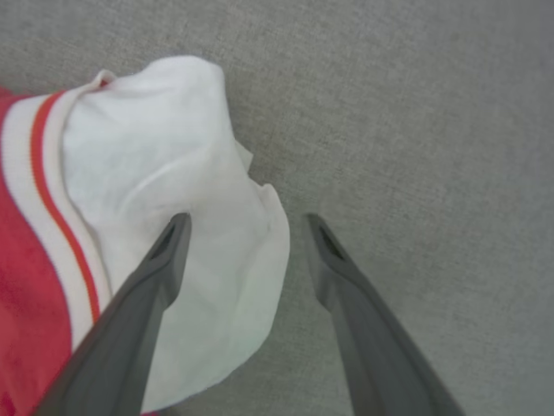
From where the picture was taken, the point at (337, 200) is about 5.7 inches away.
From where the picture was taken, the point at (479, 54) is about 6.4 inches away.
From where the picture was taken, the point at (137, 364) is about 2.4 inches away.
